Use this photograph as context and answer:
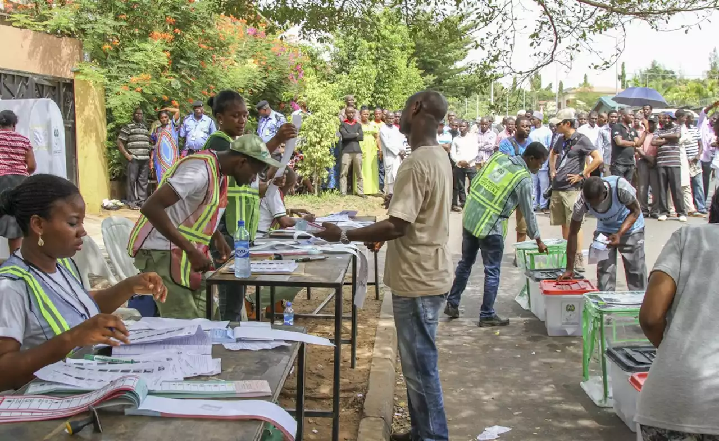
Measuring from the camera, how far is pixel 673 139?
1322 centimetres

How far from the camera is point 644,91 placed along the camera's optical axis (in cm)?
1909

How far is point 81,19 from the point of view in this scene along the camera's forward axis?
12.1 m

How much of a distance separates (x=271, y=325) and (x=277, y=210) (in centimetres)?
327

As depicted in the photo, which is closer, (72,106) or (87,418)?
(87,418)

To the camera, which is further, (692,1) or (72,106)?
(72,106)

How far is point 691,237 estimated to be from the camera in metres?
2.44

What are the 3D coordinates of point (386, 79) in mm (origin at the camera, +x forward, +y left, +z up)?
(23547, -960, 4979)

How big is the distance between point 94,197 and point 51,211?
11.0 m

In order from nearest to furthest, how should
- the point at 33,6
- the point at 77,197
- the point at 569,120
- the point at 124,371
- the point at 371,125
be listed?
the point at 124,371 < the point at 77,197 < the point at 569,120 < the point at 33,6 < the point at 371,125

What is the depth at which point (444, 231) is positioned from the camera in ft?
12.5

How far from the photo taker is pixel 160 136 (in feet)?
43.8

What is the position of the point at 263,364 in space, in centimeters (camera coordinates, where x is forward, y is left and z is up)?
(244, 35, -52)

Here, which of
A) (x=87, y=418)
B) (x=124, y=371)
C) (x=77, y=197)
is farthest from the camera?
(x=77, y=197)

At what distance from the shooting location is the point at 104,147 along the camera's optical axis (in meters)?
13.2

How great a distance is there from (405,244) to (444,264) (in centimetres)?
25

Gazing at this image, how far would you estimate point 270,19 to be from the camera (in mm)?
7523

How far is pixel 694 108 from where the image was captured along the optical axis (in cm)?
3084

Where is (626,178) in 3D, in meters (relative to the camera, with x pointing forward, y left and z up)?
(13.64, -5.44, 0.87)

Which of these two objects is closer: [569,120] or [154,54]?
[569,120]

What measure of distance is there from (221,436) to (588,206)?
5.21 m

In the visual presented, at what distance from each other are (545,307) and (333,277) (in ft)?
10.9

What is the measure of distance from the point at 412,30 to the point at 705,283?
5589mm
